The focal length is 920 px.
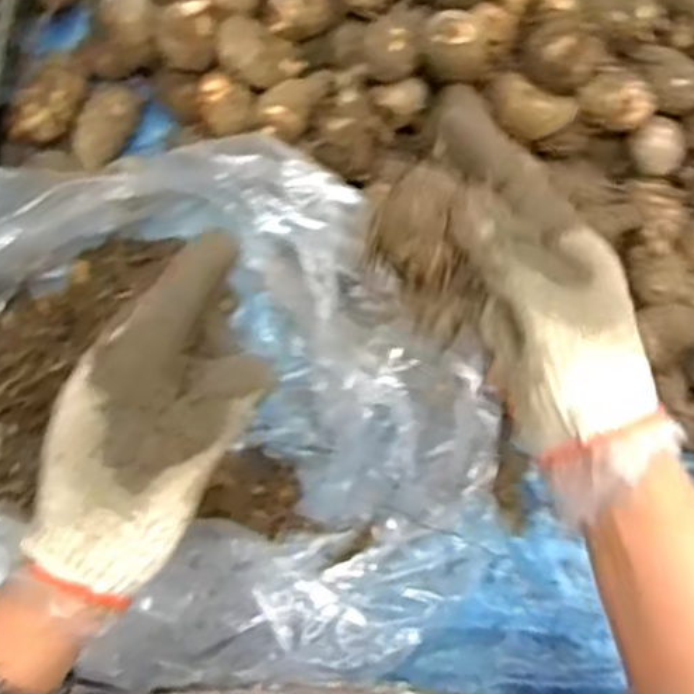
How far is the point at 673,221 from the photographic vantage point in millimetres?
561

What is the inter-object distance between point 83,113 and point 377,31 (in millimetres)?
205

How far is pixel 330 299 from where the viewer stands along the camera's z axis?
1.716 ft

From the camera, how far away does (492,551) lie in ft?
1.869

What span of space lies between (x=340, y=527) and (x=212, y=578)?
3.18 inches

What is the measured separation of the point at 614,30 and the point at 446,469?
0.929 feet

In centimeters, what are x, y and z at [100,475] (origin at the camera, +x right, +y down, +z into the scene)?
(-9.9, 5.0, 36.9)

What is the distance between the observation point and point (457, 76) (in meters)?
0.528

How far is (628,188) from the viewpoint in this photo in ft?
1.853

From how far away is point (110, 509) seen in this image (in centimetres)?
36.7

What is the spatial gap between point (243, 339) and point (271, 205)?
0.151 metres

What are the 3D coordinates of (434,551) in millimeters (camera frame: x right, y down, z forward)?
(51, 120, 559)

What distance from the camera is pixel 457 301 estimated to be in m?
0.419

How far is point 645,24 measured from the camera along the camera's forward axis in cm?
54.3

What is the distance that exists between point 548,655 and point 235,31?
42.9cm

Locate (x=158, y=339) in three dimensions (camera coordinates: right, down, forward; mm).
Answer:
(-80, -4, 385)

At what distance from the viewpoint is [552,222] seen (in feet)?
1.301
